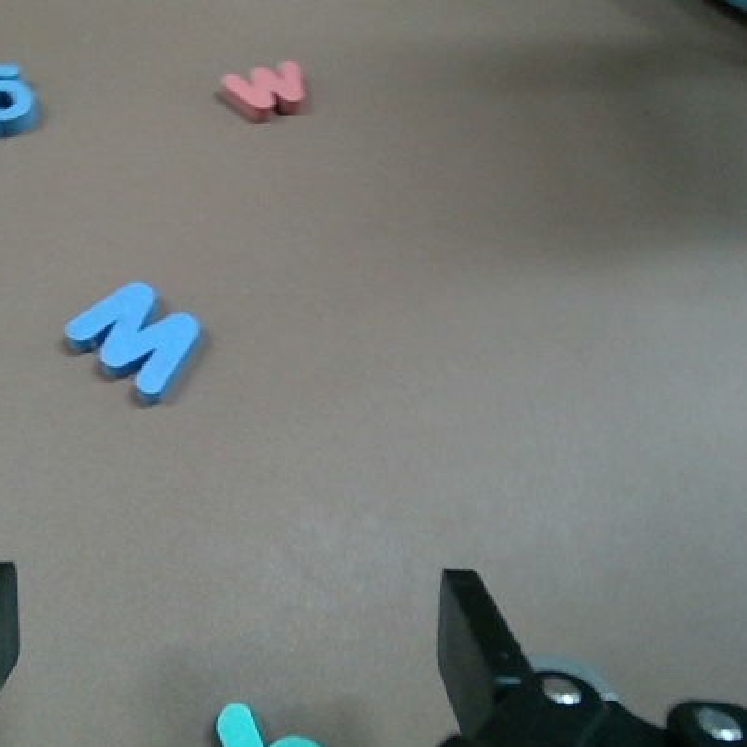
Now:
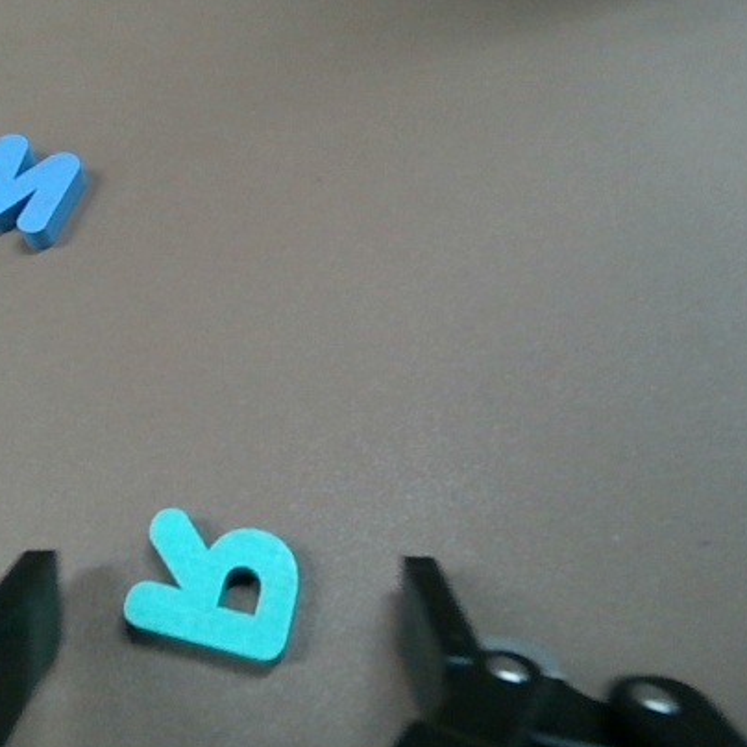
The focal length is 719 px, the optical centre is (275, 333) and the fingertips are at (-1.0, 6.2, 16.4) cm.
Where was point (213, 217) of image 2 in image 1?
[307, 402]
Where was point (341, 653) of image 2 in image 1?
out of view
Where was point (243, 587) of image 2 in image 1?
out of view
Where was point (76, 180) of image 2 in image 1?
[193, 344]
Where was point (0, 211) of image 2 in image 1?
[122, 364]
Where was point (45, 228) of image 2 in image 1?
[160, 391]
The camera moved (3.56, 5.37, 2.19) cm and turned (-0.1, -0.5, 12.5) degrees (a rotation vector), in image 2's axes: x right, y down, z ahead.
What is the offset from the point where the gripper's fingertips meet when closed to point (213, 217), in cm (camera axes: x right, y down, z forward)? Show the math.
Same point in image 1: (307, 402)
Lens distortion: small
Corrected for the turn = (307, 402) rotated by (0.1, 0.5, -12.5) degrees = (327, 392)
Disparity in y = 392 − 217 = 175 px
Pixels from centre = 392 − 333 = 59 px
Depth = (focal length × move down − pixels from centre × move ahead) / disparity = (719 × 5.37 − 59 × 2.19) / 175 = (3861.03 − 129.21) / 175 = 3731.82 / 175 = 21.3 cm
Right of the camera = (x − centre x) × depth / focal length = (213 − 275) × 21.3 / 719 = -1.8 cm
Down from the camera = (y − centre y) × depth / focal length = (217 − 333) × 21.3 / 719 = -3.4 cm
From the fingertips = (right, down, depth) − fingertips = (-1.8, -3.4, 21.3) − (-1.0, 6.2, 16.4) = (-0.8, -9.6, 4.9) cm
Between the fingers? no
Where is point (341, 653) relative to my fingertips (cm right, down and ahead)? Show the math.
Same point in image 1: out of view, so can't triangulate
Depth by eye ≈ 14.7 cm
Right of the camera = (x − centre x) × depth / focal length = (341 − 275) × 14.7 / 719 = 1.3 cm
Down from the camera = (y − centre y) × depth / focal length = (653 − 333) × 14.7 / 719 = 6.5 cm
From the fingertips = (right, down, depth) − fingertips = (1.3, 6.5, 14.7) − (-1.0, 6.2, 16.4) = (2.3, 0.3, -1.7) cm
Between the fingers? maybe
